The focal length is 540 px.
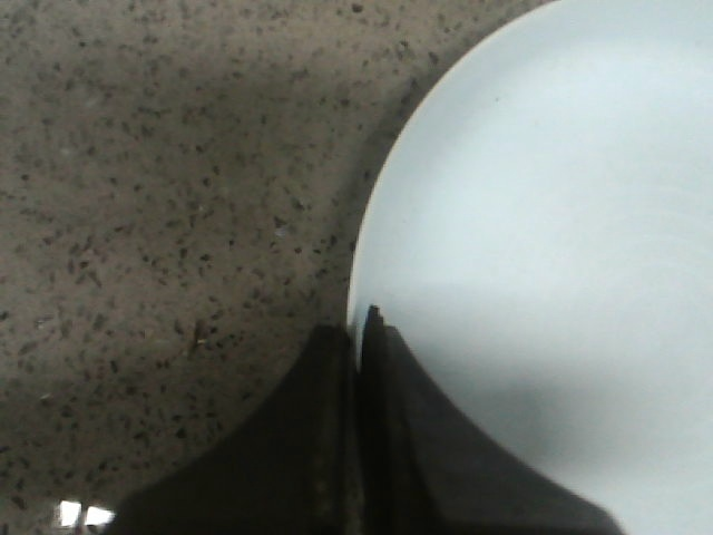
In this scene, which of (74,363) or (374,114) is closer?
(74,363)

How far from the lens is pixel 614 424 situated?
144 mm

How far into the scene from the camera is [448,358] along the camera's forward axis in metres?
0.138

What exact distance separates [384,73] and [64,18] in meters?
0.082

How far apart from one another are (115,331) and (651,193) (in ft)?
0.477

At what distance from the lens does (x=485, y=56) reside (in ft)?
0.470

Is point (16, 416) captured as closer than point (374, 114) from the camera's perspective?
Yes

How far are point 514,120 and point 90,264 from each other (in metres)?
0.114

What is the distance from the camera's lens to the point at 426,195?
0.471 ft

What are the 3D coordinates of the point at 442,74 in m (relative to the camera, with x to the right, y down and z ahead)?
(0.024, -0.047, 0.154)

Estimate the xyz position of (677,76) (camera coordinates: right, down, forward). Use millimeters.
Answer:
(91, -47, 157)

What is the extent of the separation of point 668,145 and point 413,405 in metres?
0.121

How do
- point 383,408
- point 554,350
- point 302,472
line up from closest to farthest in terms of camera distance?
point 302,472 → point 383,408 → point 554,350

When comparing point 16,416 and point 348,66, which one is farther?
point 348,66

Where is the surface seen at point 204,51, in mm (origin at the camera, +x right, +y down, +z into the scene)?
(-40, -49, 143)

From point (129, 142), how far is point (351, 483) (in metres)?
0.097

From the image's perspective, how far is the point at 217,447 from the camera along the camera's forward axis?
7.1 centimetres

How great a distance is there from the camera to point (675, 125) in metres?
0.157

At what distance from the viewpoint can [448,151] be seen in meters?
0.145

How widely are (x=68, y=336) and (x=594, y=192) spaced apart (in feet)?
0.455

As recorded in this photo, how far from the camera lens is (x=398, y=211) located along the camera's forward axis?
14.2 cm

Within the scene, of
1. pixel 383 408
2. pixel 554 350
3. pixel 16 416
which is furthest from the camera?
pixel 554 350

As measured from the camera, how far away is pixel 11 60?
0.438 ft
